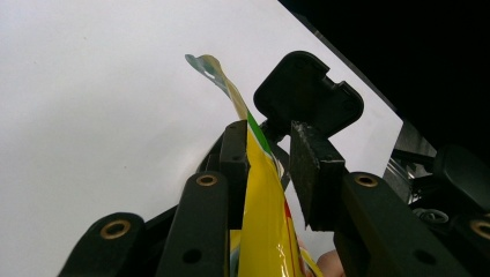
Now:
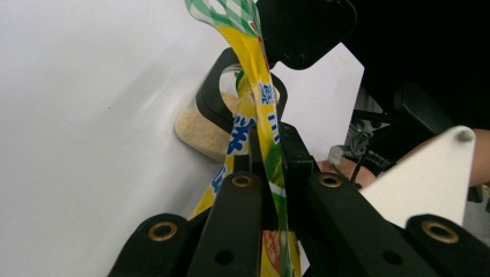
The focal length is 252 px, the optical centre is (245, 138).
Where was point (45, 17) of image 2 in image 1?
[85, 85]
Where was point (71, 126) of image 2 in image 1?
[88, 184]
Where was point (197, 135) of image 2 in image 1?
hidden
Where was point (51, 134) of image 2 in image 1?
[70, 192]
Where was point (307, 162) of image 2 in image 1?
on the gripper
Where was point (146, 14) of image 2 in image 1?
[172, 76]
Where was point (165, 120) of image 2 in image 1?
[176, 180]
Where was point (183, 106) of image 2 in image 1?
[195, 165]
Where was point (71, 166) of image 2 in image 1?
[82, 223]
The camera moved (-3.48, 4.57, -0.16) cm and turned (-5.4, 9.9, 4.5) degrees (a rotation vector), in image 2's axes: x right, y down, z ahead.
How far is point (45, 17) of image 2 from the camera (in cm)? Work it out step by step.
Match in image 1: (85, 85)
Lens distortion: small
Corrected for the turn = (85, 85) rotated by (5.4, -9.9, -4.5) degrees = (5, 67)
Shift in y = 67 - 17 = 50 px
Pixels from centre = 67 - 138 = -71 px
Depth = (focal length × move down - pixels from centre × move ahead) / shift = (252 × 4.57 - (-71) × (-0.16)) / 50 = (1151.64 - 11.36) / 50 = 1140.28 / 50 = 22.8 cm
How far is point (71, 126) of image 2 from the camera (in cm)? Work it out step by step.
Match in image 1: (88, 184)
Lens distortion: small
Corrected for the turn = (88, 184) rotated by (5.4, -9.9, -4.5) degrees = (27, 180)
Shift in y = 180 - 126 = 54 px
Pixels from centre = 180 - 138 = 42 px
Depth = (focal length × move down - pixels from centre × move ahead) / shift = (252 × 4.57 - 42 × (-0.16)) / 54 = (1151.64 - (-6.72)) / 54 = 1158.36 / 54 = 21.5 cm
